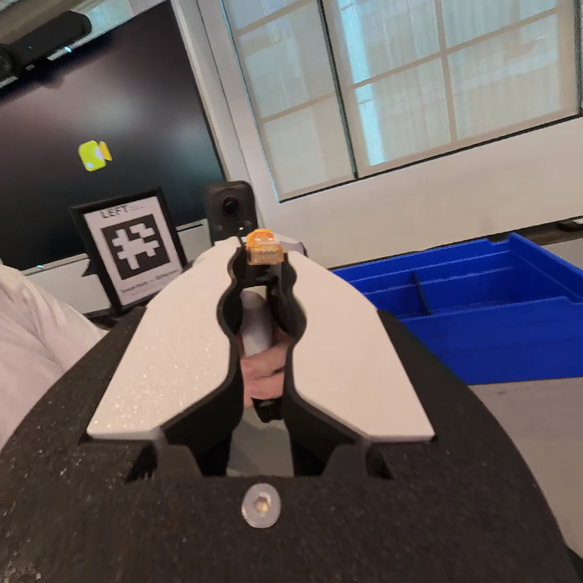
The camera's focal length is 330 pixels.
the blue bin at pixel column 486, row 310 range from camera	0.35 m
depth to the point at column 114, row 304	0.86 m
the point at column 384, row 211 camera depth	2.83 m
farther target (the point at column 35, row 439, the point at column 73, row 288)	The point at column 73, row 288
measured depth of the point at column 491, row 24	2.33 m
